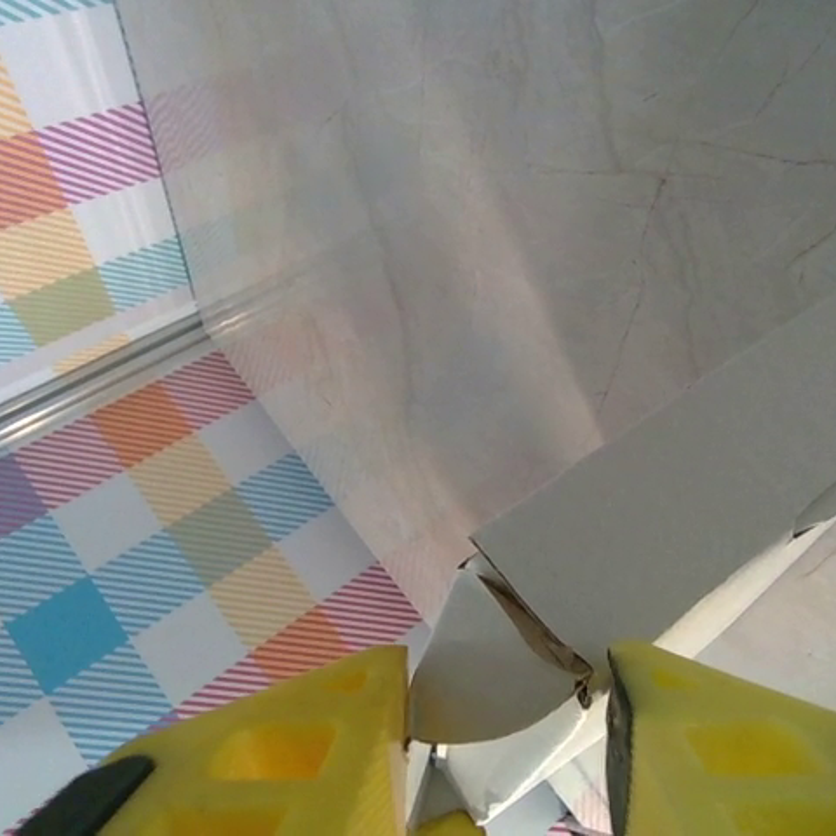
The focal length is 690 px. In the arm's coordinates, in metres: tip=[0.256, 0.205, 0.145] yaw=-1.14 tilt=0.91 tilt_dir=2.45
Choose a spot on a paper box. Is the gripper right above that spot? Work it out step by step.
Paper box: at (662, 535)
Going straight down, the gripper lands at: (622, 580)
Gap right in the image ≈ -0.001 m
Gap up in the image ≈ 0.000 m
Image right, in the arm's axes = (cos(yaw), sin(yaw)) = (cos(-1.14), sin(-1.14)) = (0.418, -0.909)
Image up, in the arm's axes = (-sin(yaw), cos(yaw)) = (0.909, 0.418)
Move = gap right × image right + gap up × image up = -0.001 × (0.418, -0.909) + 0.000 × (0.909, 0.418) = (0.000, 0.001) m
New position = tip + move = (0.256, 0.205) + (0.000, 0.001) = (0.256, 0.206) m
Length of the move = √(0.000² + 0.001²) = 0.001 m
Lined up (within 0.02 m)? 0.001 < 0.02, so yes
